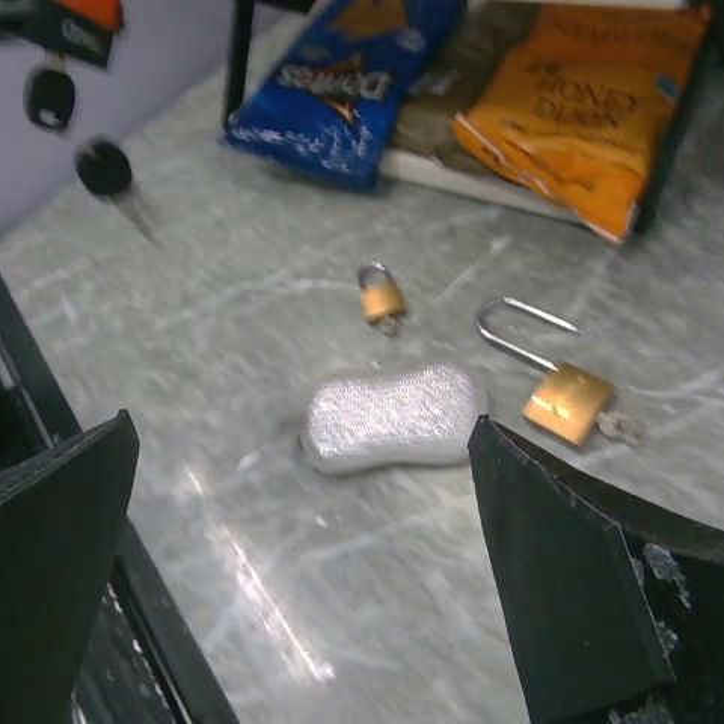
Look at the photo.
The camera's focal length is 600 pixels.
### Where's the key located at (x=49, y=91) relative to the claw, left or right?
Left

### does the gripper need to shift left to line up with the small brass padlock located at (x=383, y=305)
No

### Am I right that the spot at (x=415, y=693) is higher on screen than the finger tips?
No

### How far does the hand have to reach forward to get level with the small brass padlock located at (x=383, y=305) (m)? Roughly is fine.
0.30 metres

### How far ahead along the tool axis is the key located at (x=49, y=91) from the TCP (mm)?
145 millimetres

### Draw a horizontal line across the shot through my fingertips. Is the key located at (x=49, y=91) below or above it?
Above

